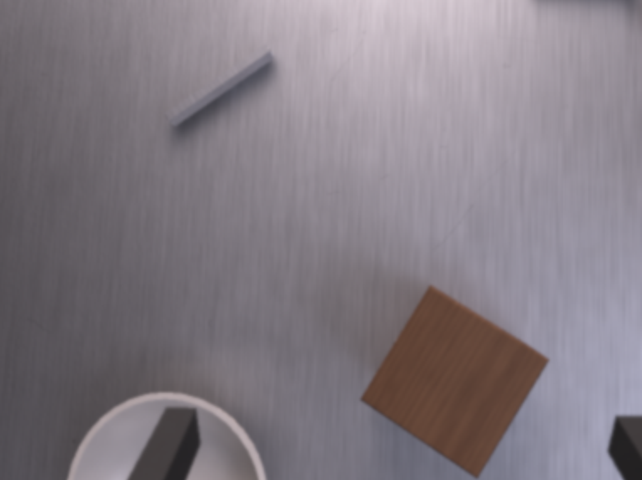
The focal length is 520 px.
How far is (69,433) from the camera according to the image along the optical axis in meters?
0.303

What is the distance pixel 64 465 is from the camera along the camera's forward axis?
302mm

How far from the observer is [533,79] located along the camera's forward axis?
10.33 inches

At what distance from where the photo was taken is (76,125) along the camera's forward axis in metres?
0.317

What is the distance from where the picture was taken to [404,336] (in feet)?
0.699

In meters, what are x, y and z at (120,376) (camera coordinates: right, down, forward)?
(-0.109, 0.075, 0.299)

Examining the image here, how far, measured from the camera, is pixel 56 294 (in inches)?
12.26

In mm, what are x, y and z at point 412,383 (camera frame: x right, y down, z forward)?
(38, 59, 211)

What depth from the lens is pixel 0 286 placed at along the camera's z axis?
0.319 meters

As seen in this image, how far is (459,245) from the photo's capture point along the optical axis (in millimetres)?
265

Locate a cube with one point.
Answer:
(454,380)

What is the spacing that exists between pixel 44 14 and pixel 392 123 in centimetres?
22.4
